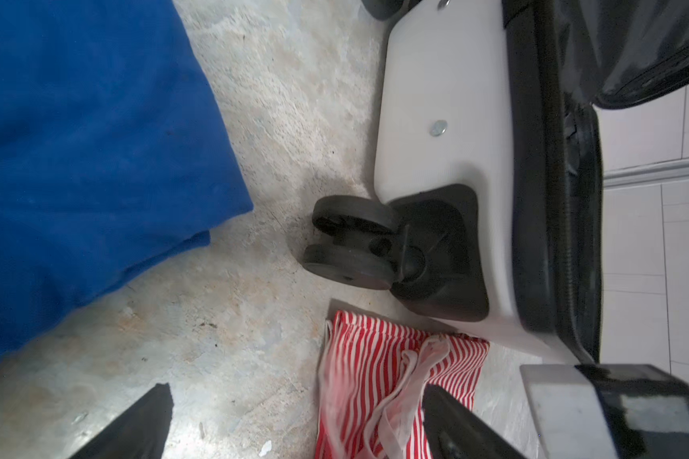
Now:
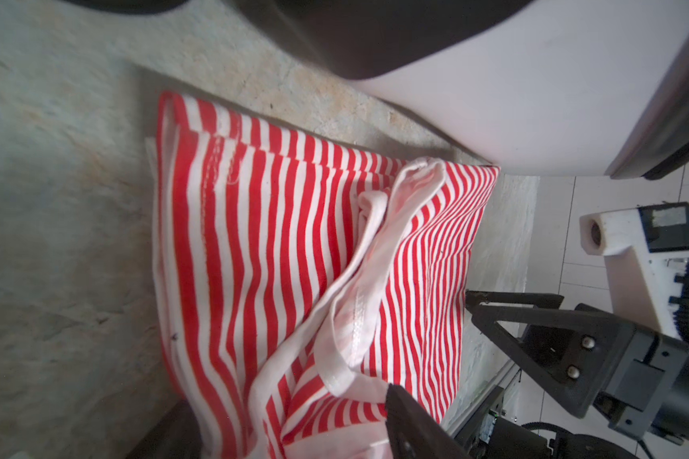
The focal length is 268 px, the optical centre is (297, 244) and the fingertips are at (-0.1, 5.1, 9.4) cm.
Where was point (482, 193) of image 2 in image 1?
[477, 359]
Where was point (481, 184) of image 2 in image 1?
[475, 353]
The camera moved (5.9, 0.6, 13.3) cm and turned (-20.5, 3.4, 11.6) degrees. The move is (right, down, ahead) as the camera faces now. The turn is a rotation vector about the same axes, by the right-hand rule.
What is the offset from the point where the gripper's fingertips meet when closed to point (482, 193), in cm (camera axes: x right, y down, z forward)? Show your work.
Match in image 1: (477, 359)
Lens distortion: small, but non-square pixels can throw off triangulation
Estimated depth: about 21.8 cm
Right of the camera: about 15.1 cm
Down from the camera: about -3.9 cm
From the fingertips = (right, down, depth) - fingertips = (15.1, -3.9, 21.8) - (-0.1, 5.1, 9.4) = (15.2, -9.0, 12.4) cm
Would closing now pinch that exact spot? no
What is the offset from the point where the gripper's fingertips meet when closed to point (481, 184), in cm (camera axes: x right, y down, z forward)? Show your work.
Match in image 1: (475, 353)
Lens distortion: small, but non-square pixels can throw off triangulation
Estimated depth: about 20.8 cm
Right of the camera: about 14.3 cm
Down from the camera: about -4.4 cm
From the fingertips = (right, down, depth) - fingertips = (14.3, -4.4, 20.8) - (-0.1, 5.1, 9.4) = (14.4, -9.5, 11.4) cm
Would closing now pinch that exact spot? no
